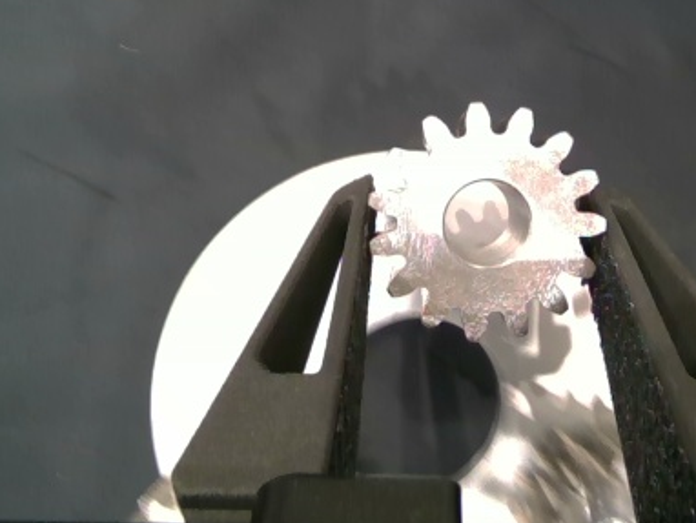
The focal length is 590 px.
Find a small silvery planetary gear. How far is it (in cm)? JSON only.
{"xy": [436, 186], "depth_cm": 10.5}
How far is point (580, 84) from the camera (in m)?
0.173
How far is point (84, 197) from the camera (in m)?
0.164
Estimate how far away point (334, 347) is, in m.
0.081
